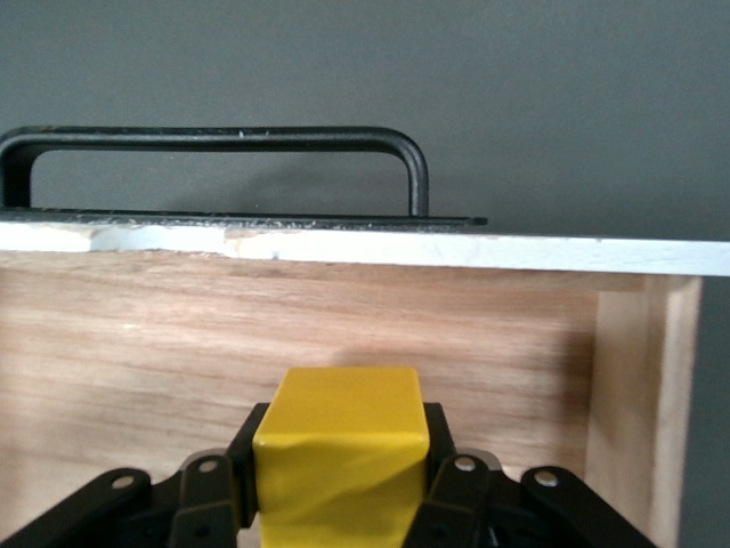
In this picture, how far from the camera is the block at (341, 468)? around 117 millimetres
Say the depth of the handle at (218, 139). around 153 millimetres
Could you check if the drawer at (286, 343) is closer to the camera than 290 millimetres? yes
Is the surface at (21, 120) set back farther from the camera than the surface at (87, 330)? yes
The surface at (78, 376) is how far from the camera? around 201 millimetres
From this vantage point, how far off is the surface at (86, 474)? around 207 millimetres
